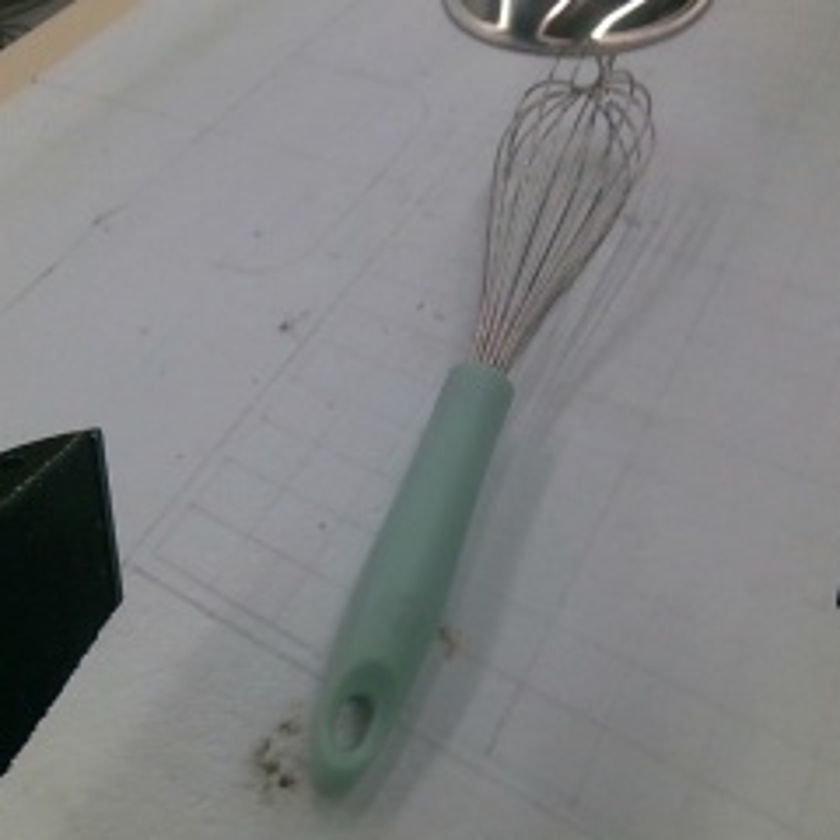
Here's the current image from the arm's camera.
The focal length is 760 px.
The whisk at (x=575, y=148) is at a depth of 34cm.
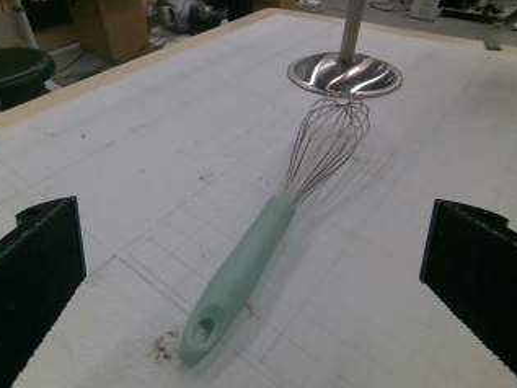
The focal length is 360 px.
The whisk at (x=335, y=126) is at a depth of 38cm.
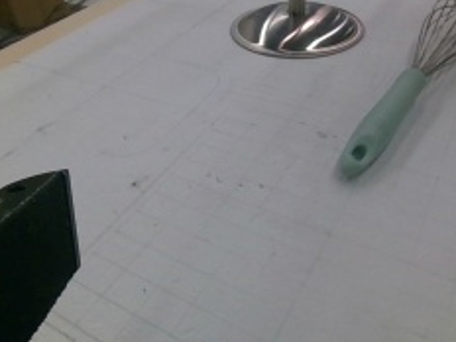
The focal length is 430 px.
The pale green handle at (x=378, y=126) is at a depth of 30cm.
